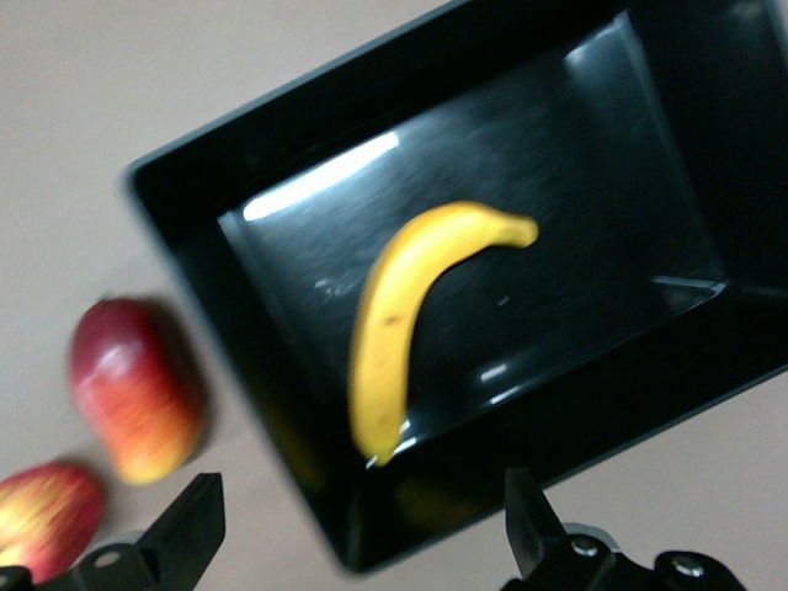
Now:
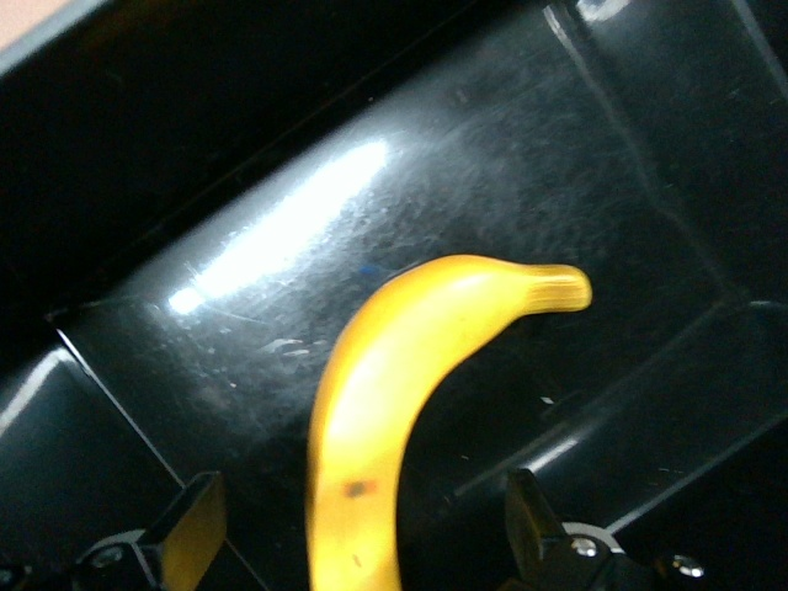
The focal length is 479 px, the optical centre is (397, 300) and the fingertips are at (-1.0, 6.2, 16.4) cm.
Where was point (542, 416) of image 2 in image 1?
[499, 311]
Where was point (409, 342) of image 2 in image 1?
[431, 244]
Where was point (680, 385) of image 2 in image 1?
[583, 305]
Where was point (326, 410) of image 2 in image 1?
[379, 278]
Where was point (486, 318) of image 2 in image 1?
[473, 240]
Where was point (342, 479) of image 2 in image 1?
[384, 315]
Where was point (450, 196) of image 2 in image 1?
[462, 171]
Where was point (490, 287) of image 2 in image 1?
[478, 224]
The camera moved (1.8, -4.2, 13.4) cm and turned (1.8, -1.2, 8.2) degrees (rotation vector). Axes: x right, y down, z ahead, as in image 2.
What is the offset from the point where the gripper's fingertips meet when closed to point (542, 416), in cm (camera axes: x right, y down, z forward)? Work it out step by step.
In image 1: (499, 311)
Lens distortion: small
With the camera's turn undone = (499, 311) rotated by (-1.8, 1.2, -8.2) degrees = (511, 311)
Shift in y = 311 - 416 = -105 px
Pixels from centre = 311 - 300 = 11 px
Depth = (focal length * move down - pixels from centre * move ahead) / shift = (479 * (-4.2) - 11 * 13.4) / (-105) = (-2011.8 - 147.4) / (-105) = -2159.2 / (-105) = 20.6 cm
Right of the camera = (x - centre x) * depth / focal length = (542 - 397) * 20.6 / 479 = 6.2 cm
Down from the camera = (y - centre y) * depth / focal length = (416 - 300) * 20.6 / 479 = 5.0 cm
Offset = (right, down, depth) - fingertips = (6.2, 5.0, 20.6) - (-1.0, 6.2, 16.4) = (7.2, -1.2, 4.2) cm
Is that point where the fingertips would close? no
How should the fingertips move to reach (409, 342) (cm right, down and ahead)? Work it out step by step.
In image 1: (431, 244)
Lens distortion: small
With the camera's turn undone = (431, 244) rotated by (-1.8, 1.2, -8.2) degrees = (434, 254)
Shift in y = 254 - 342 = -88 px
Pixels from centre = 254 - 300 = -46 px
Depth = (focal length * move down - pixels from centre * move ahead) / shift = (479 * (-4.2) - (-46) * 13.4) / (-88) = (-2011.8 - (-616.4)) / (-88) = -1395.4 / (-88) = 15.9 cm
Right of the camera = (x - centre x) * depth / focal length = (409 - 397) * 15.9 / 479 = 0.4 cm
Down from the camera = (y - centre y) * depth / focal length = (342 - 300) * 15.9 / 479 = 1.4 cm
Offset = (right, down, depth) - fingertips = (0.4, 1.4, 15.9) - (-1.0, 6.2, 16.4) = (1.4, -4.8, -0.5) cm
Is that point where the fingertips would close? no
